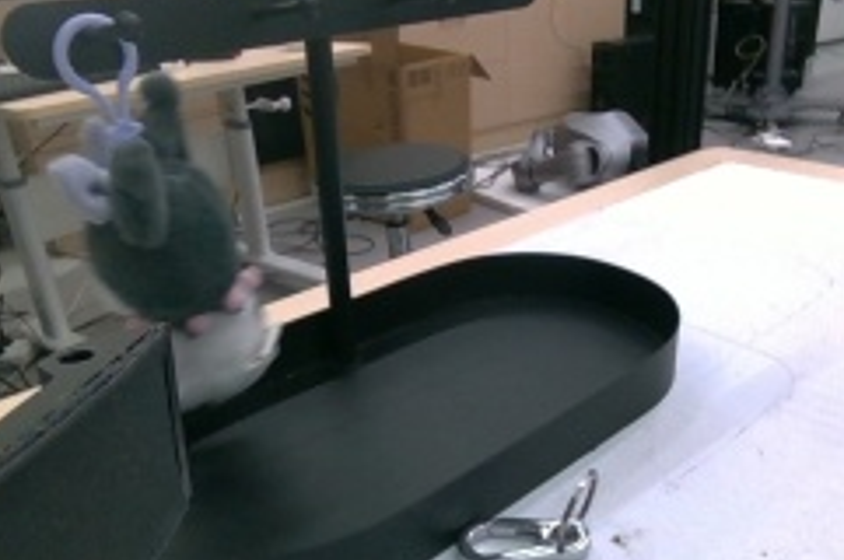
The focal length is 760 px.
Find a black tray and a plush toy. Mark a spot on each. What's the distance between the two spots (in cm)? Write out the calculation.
Black tray: pixel (383, 446), depth ≈ 33.9 cm
Plush toy: pixel (162, 243), depth ≈ 27.2 cm
Offset in the image plane ≈ 11.1 cm
Depth offset = 33.9 − 27.2 = 6.7 cm
Straight-line distance = √(offset in the image plane² + depth offset²) = √(11.1² + 6.7²) = 13.0 cm
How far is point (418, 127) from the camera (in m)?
2.37
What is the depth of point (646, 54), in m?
3.32
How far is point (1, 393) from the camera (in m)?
1.61
